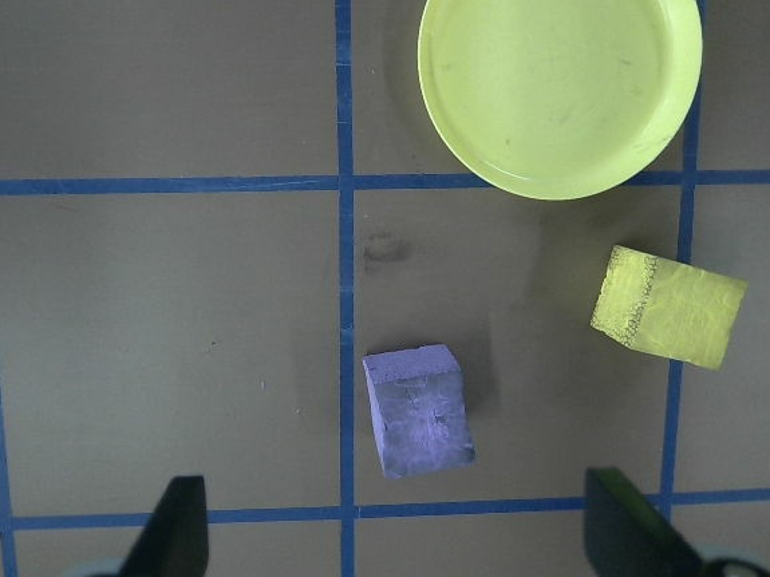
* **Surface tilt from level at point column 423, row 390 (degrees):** 1°
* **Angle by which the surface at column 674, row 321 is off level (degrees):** 1°
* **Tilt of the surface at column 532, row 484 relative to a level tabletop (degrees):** 0°
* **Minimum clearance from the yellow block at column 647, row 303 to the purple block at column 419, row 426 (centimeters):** 10.2 cm
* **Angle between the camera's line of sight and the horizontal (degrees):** 77°
